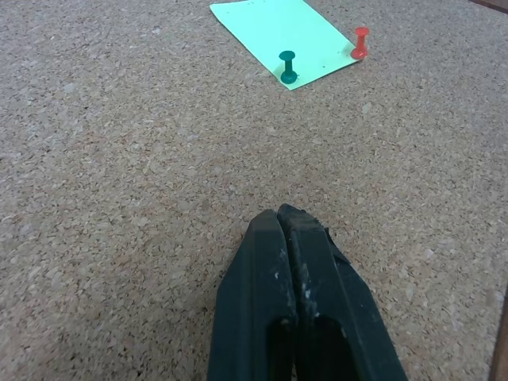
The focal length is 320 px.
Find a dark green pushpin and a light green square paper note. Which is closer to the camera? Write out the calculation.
Dark green pushpin: at (287, 67), depth ≈ 14.0 cm
Light green square paper note: at (282, 36), depth ≈ 16.2 cm
Comparison: 14.0 < 16.2
Closer: dark green pushpin
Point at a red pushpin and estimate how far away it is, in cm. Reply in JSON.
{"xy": [359, 41], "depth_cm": 14.8}
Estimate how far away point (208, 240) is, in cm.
10.0
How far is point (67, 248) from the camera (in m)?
0.10
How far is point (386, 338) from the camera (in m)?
0.06
